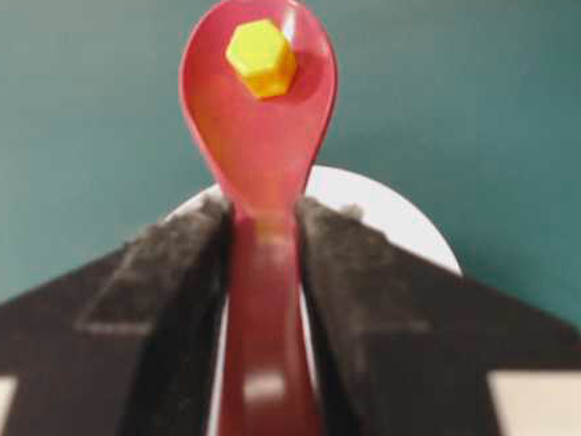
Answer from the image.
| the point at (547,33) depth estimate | 488 mm |
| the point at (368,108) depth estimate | 485 mm |
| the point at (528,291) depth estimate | 417 mm |
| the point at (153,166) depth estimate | 491 mm |
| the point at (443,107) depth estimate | 477 mm |
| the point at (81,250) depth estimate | 473 mm |
